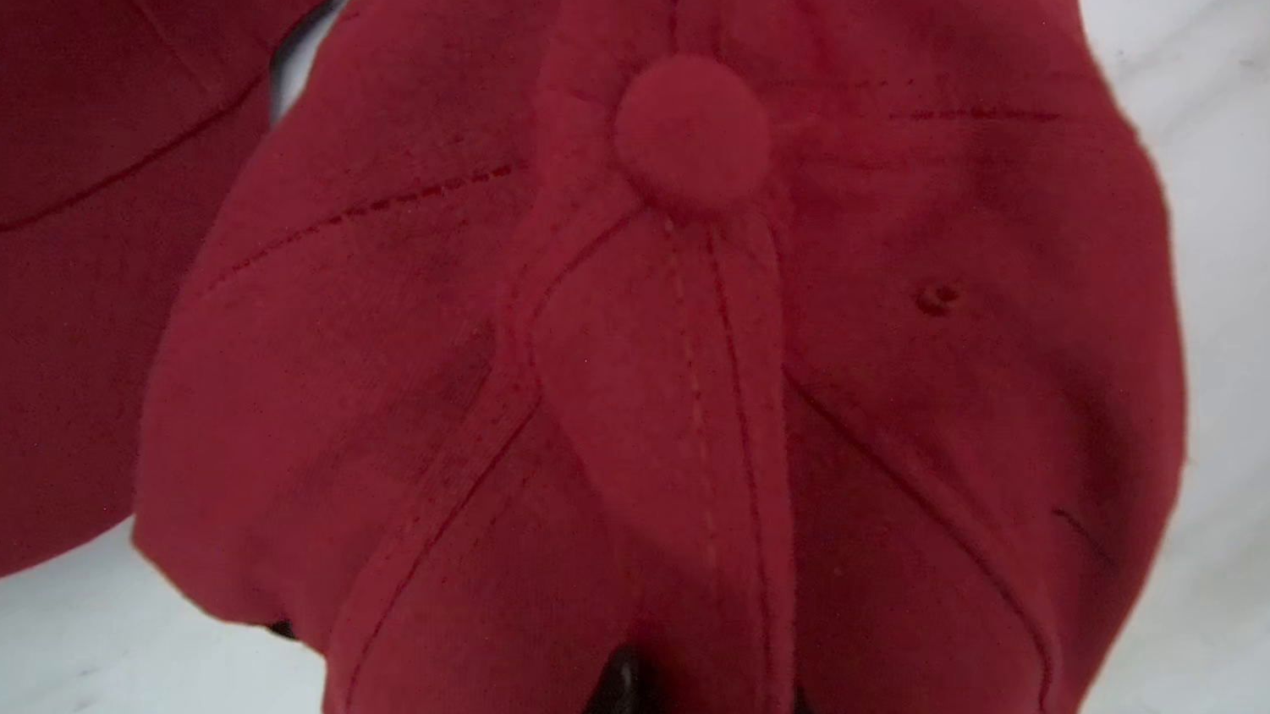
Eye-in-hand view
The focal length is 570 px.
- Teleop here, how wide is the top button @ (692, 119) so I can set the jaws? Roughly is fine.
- 0.02m
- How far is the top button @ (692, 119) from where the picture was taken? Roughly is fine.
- 0.07m
